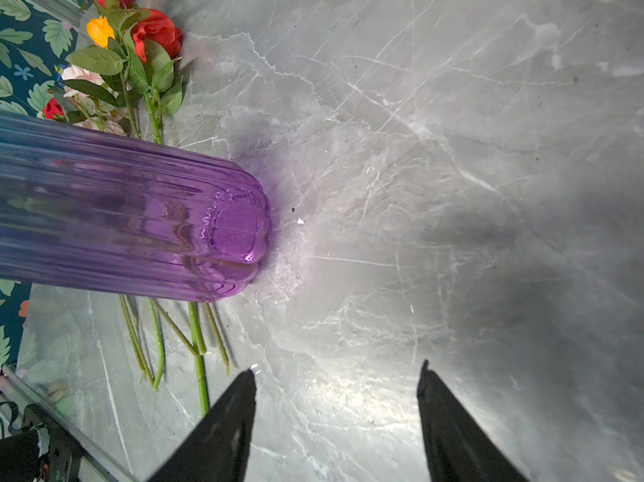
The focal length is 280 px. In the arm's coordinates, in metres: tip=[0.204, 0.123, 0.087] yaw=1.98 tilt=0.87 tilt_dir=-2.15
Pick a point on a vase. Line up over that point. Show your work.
Vase: at (113, 211)
Where the gripper would land: (404, 347)
Error right in the picture ≈ -0.125 m
Error up in the picture ≈ 0.072 m
Picture right, in the arm's axes = (cos(yaw), sin(yaw)) = (cos(1.98), sin(1.98)) = (-0.398, 0.917)
Picture up, in the arm's axes = (-sin(yaw), cos(yaw)) = (-0.917, -0.398)
Move = error right × picture right + error up × picture up = -0.125 × (-0.398, 0.917) + 0.072 × (-0.917, -0.398) = (-0.016, -0.143) m
Target = tip + move = (0.204, 0.123) + (-0.016, -0.143) = (0.188, -0.020) m
Distance to move = √((-0.016)² + (-0.143)²) = 0.144 m
Already lined up (within 0.02 m)? 0.144 ≥ 0.02, so no
